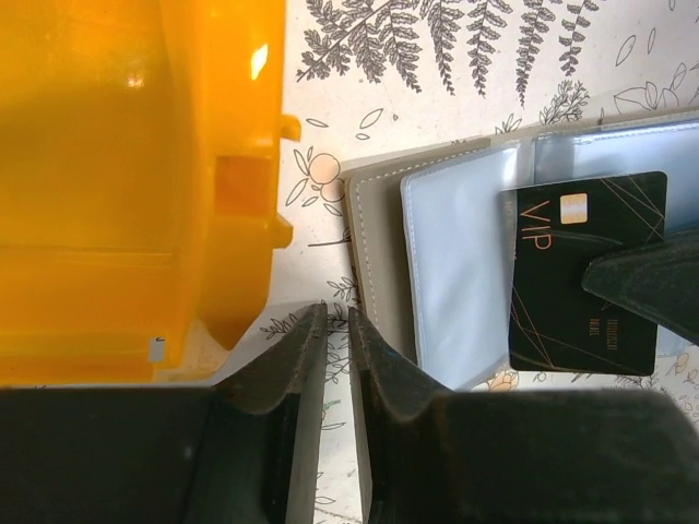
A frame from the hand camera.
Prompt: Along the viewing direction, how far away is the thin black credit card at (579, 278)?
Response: 164 millimetres

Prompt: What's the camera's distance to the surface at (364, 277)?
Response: 153 millimetres

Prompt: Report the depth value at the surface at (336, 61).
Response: 127 millimetres

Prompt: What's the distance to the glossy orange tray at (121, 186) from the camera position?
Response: 114 millimetres

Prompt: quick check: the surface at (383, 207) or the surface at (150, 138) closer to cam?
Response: The surface at (150, 138)

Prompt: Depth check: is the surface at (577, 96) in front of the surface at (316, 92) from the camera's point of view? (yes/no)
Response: No

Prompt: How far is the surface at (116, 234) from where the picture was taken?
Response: 117 millimetres

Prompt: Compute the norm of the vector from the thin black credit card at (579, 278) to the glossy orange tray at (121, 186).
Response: 161 millimetres

